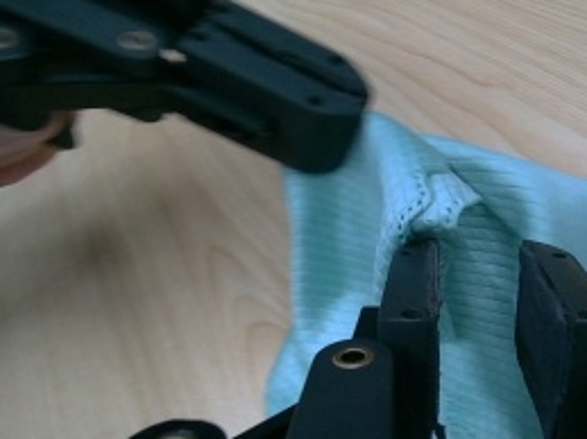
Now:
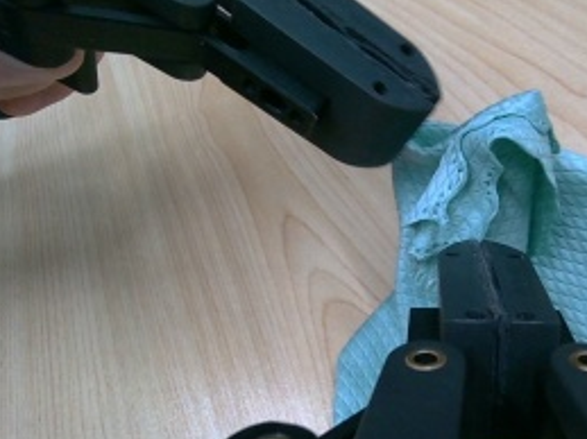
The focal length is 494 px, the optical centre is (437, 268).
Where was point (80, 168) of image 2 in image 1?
[20, 232]
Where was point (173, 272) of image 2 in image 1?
[108, 320]
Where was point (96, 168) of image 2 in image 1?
[35, 230]
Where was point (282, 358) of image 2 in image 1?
[210, 388]
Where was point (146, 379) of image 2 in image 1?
[85, 427]
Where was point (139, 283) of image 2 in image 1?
[77, 336]
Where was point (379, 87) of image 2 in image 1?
moved
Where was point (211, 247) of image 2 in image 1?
[143, 290]
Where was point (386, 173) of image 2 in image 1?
[302, 191]
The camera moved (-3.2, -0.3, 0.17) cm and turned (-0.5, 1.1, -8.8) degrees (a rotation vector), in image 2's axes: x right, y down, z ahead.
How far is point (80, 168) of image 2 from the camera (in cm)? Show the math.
Same point in image 1: (20, 232)
Lens distortion: small
Without the rotation = (20, 232) rotated by (0.5, -1.1, 8.8) degrees = (14, 162)
Disparity in x = 14 − 80 = -66 px
Pixels from centre = 14 − 437 = -423 px
Depth = (focal length × move right − pixels from centre × move ahead) ÷ disparity = (494 × (-3.2) − (-423) × 0.17) ÷ (-66) = (-1580.8 − (-71.91)) ÷ (-66) = -1508.89 ÷ (-66) = 22.9 cm
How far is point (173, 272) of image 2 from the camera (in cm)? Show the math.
Same point in image 1: (108, 320)
Lens distortion: small
Without the rotation = (108, 320) rotated by (0.5, -1.1, 8.8) degrees = (90, 264)
Disparity in x = 90 − 173 = -83 px
Pixels from centre = 90 − 437 = -347 px
Depth = (focal length × move right − pixels from centre × move ahead) ÷ disparity = (494 × (-3.2) − (-347) × 0.17) ÷ (-83) = (-1580.8 − (-58.99)) ÷ (-83) = -1521.81 ÷ (-83) = 18.3 cm
